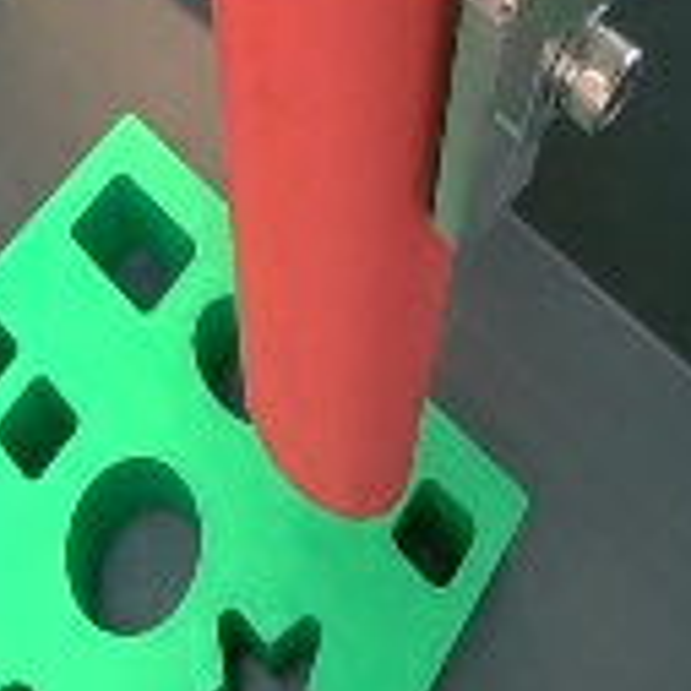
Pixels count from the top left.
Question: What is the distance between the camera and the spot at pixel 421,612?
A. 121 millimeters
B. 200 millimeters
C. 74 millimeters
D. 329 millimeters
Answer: D

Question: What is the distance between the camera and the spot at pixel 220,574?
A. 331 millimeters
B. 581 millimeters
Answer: A

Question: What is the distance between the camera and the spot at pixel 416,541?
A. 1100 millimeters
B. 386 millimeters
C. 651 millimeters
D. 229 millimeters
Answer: B

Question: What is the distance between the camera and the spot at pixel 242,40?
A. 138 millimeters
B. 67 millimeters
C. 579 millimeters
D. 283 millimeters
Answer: A

